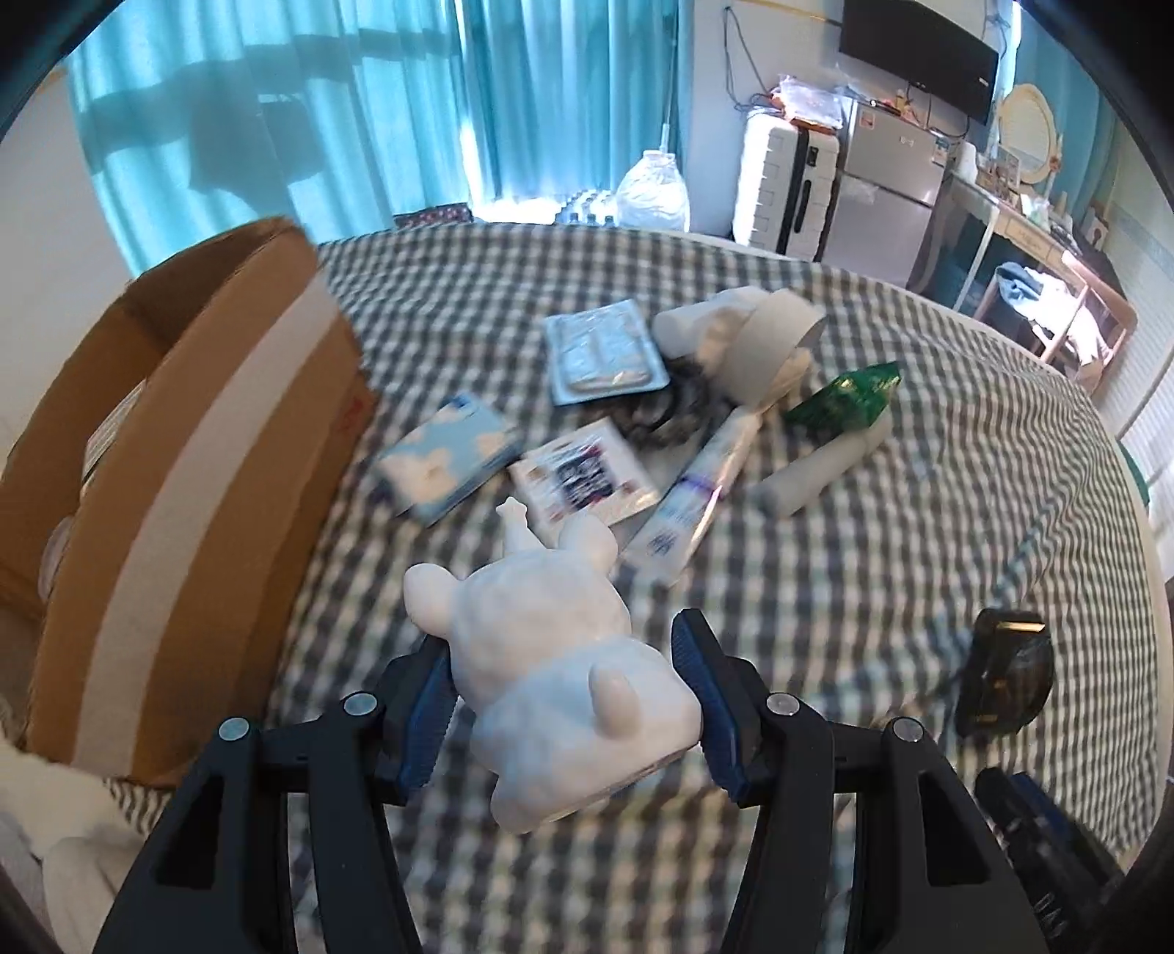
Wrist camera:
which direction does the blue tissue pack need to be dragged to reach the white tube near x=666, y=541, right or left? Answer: right
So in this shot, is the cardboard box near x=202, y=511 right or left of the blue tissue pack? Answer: left
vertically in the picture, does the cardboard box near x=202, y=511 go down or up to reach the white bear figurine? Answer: down
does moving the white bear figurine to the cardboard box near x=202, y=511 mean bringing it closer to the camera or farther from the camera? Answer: farther
